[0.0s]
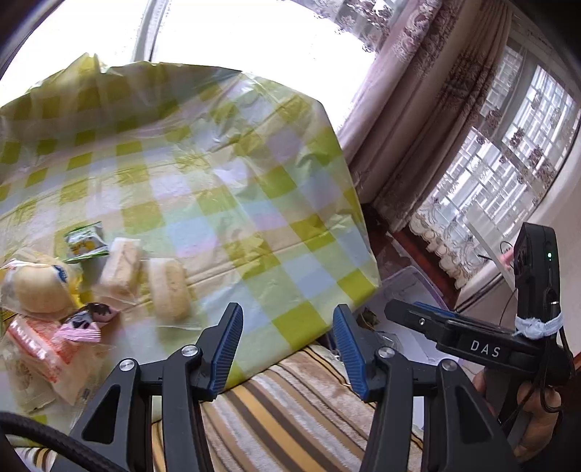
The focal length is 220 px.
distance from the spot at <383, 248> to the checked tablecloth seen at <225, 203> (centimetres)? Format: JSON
{"value_cm": 162.5}
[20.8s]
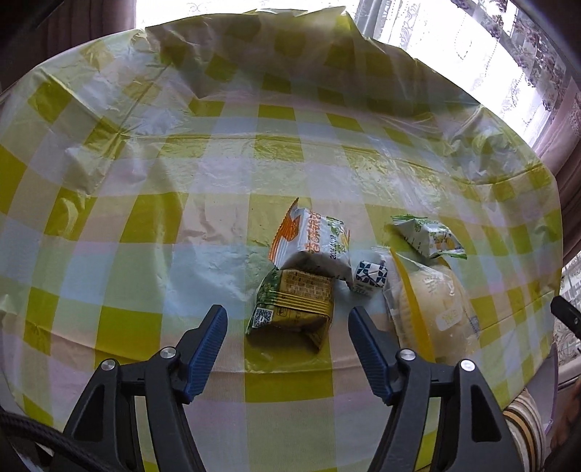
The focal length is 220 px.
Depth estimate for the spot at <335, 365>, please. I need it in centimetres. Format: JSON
{"value_cm": 13.3}
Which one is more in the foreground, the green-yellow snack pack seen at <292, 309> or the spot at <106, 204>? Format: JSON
{"value": "green-yellow snack pack seen at <292, 309>"}
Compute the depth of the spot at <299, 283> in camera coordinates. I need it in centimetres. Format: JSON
{"value_cm": 13.4}
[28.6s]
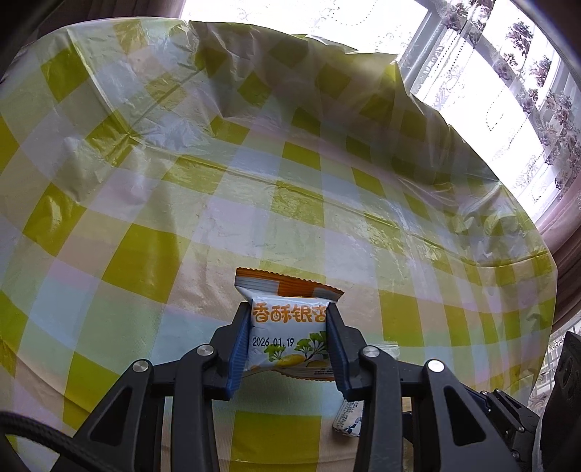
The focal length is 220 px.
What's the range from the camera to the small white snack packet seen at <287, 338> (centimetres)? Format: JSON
{"value_cm": 10.0}
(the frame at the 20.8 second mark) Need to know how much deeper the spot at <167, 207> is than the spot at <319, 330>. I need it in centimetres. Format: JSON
{"value_cm": 4.2}
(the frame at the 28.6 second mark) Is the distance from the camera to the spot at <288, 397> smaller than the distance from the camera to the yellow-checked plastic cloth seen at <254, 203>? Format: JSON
{"value": true}
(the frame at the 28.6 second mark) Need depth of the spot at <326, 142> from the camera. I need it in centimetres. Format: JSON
{"value_cm": 35.4}
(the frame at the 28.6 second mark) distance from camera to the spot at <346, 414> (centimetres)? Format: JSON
{"value_cm": 11.2}
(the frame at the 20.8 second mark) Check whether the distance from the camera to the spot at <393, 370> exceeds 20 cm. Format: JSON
{"value": false}
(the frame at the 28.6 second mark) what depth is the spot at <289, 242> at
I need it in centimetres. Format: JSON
{"value_cm": 19.5}
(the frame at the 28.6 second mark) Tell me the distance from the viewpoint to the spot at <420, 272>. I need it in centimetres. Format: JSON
{"value_cm": 23.7}
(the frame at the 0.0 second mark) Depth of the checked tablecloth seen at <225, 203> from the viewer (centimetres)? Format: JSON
{"value_cm": 31.9}
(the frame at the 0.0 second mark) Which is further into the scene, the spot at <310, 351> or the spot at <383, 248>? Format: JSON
{"value": "spot at <383, 248>"}
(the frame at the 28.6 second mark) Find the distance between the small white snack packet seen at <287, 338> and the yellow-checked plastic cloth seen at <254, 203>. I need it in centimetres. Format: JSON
{"value_cm": 14.2}
